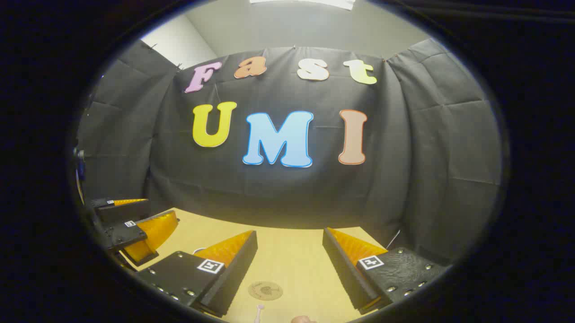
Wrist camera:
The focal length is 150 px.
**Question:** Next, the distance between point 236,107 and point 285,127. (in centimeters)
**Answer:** 33.8 centimeters

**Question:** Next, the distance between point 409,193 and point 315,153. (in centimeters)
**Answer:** 65.2 centimeters

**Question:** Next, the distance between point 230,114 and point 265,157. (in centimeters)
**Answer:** 37.2 centimeters

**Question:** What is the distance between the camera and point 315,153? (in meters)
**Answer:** 0.692 meters

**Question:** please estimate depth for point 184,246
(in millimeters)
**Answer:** 366 millimeters

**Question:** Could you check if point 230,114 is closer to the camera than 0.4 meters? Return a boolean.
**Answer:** False

